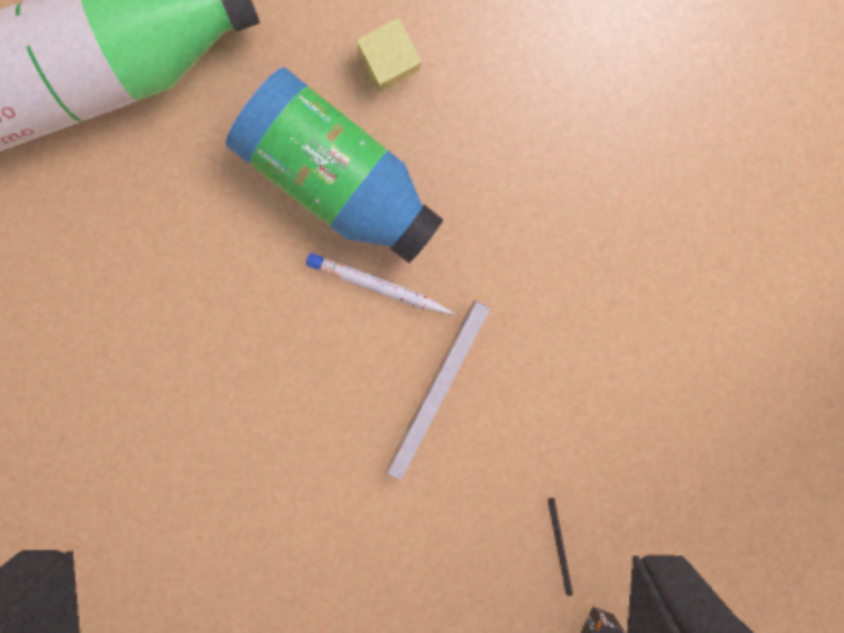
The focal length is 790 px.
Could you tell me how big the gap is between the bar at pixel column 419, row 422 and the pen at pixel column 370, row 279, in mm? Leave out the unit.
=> 6
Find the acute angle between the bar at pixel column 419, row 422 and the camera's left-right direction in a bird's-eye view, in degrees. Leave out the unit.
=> 63
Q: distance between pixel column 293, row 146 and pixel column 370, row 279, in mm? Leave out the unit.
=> 88
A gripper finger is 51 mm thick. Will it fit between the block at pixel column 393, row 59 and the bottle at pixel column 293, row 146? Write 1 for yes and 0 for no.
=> 0
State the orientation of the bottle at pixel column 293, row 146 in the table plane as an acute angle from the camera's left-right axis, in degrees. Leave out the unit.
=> 38
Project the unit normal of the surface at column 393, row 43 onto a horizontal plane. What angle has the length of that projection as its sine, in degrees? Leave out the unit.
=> 0
